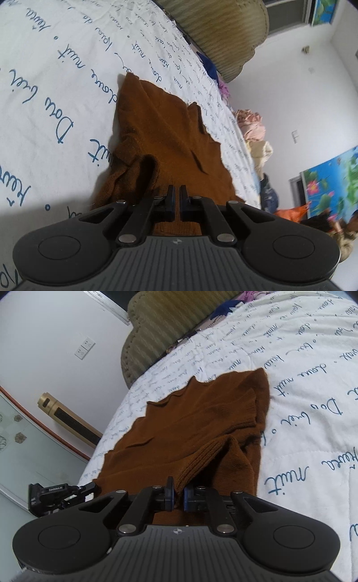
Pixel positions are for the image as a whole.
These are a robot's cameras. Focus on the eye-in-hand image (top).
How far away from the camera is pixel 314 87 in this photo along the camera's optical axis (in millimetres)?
1736

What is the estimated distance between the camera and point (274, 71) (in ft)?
6.61

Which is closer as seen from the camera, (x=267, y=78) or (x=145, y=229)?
(x=145, y=229)

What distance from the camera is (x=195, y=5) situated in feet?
2.77

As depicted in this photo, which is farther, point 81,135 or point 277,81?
point 277,81

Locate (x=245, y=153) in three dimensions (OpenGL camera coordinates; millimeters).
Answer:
(358, -19, -832)

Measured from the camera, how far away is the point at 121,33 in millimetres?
211

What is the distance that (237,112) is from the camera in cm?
138.6

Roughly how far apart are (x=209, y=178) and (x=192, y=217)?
248mm

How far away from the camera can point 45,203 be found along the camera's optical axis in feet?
0.28

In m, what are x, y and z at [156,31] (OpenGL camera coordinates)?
(-0.052, 0.305, -0.354)

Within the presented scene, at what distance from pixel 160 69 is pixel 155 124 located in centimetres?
15.2

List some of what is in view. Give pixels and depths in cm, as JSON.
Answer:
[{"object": "white bed cover", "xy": [56, 67], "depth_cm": 11.1}, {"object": "olive padded headboard", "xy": [224, 33], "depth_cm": 121.1}, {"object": "brown knitted sweater", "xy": [161, 125], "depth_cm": 22.6}]

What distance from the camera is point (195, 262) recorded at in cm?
4.7

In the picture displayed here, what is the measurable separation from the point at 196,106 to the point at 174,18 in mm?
1003

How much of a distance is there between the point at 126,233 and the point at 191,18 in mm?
1354

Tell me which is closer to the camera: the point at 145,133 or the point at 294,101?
the point at 145,133

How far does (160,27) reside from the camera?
393mm
